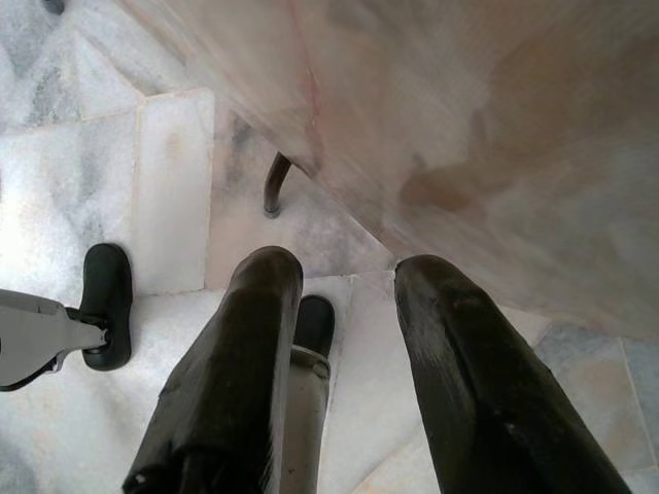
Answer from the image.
- Between the point at 288,319 and the point at 351,417, which is nearer the lens?
- the point at 288,319
- Would you say the point at 448,135 sits under 26 cm away from the camera? Yes or no?
- yes
- distance camera the point at 543,56
- around 7.2 cm
- Tell me the distance between the camera and the point at 197,262.
- around 64.7 cm
- Estimate, in the real 3D scene, the distance from the point at 543,56 to the point at 34,61.
- around 81.5 cm
- Camera-to-point at 60,195 range?
- around 65.9 cm
